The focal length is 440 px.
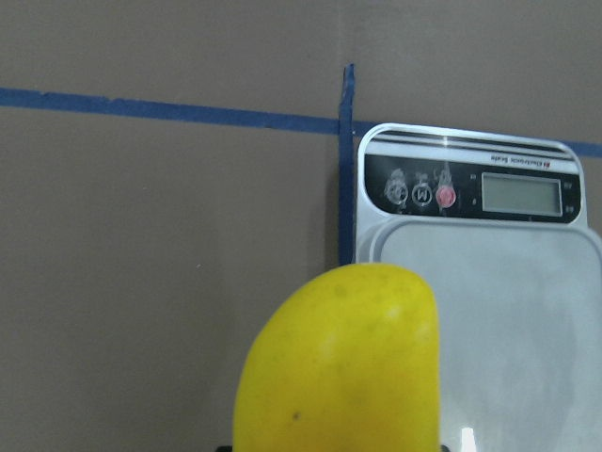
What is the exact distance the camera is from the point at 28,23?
239 millimetres

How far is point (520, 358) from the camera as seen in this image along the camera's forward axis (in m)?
0.255

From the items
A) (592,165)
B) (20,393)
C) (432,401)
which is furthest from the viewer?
(592,165)

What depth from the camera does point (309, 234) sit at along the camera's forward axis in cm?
25.4

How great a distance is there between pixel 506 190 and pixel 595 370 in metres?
0.121

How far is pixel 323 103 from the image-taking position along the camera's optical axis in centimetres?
26.7

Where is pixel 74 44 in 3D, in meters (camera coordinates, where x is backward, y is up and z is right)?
(-0.243, 0.102, -0.126)

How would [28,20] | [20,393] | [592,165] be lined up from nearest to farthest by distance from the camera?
[20,393]
[28,20]
[592,165]

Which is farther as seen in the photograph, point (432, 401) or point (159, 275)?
point (159, 275)

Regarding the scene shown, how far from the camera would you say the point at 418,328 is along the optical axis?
14.6cm

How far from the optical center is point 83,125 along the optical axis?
0.780 feet

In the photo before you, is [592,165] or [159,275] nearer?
[159,275]

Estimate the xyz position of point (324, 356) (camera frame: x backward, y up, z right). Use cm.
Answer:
(-13.5, -4.0, 0.7)

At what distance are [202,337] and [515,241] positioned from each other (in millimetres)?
194

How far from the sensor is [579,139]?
300mm

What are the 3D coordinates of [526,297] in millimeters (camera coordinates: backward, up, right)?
(-262, -41, 135)

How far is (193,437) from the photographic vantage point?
22.8cm

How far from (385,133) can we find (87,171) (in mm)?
169

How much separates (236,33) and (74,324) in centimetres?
18.7

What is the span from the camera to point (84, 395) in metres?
0.221

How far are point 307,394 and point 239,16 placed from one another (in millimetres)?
224

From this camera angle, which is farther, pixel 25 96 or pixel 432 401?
pixel 25 96

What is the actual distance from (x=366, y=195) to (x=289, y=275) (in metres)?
0.064
